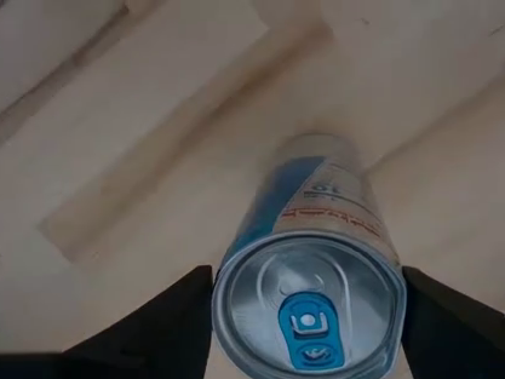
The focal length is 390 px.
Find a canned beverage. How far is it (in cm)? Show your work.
Location: (311, 291)
Endpoints: (229, 250), (402, 279)
Span in pixels = sqrt((402 - 229)**2 + (279 - 250)**2) = 175 px
Real span ~ 4.5 cm
Depth = focal length * real span / span in pixels = 390 * 4.5 / 175 = 10.0 cm
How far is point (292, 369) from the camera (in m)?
0.108
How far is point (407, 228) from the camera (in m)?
0.241
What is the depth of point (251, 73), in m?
0.208
